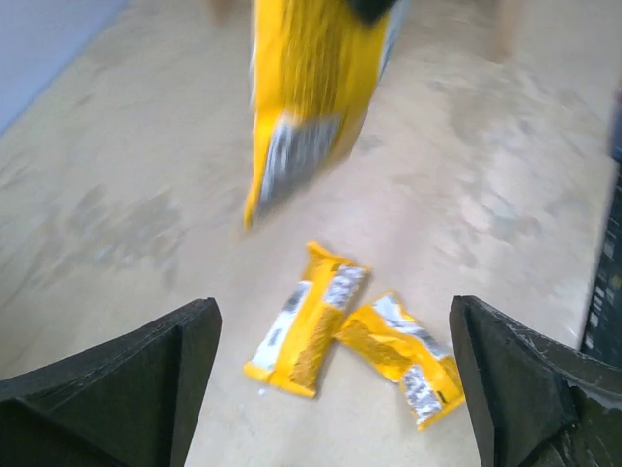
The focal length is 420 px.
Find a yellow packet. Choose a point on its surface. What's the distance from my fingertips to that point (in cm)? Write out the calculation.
Where the fingertips would meet: pixel (335, 306), depth ≈ 14.8 cm
Yellow packet: pixel (286, 363), depth ≈ 34.8 cm
Forward = object depth - fingertip depth = 34.8 - 14.8 = 20.0 cm
Right of the fingertips ≈ -5.1 cm
Down from the fingertips ≈ 8.1 cm
Distance = √(forward² + right² + down²) = √(20.0² + (-5.1)² + 8.1²) = 22.2 cm
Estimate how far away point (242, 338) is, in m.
0.380
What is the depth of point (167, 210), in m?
0.453
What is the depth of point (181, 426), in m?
0.114
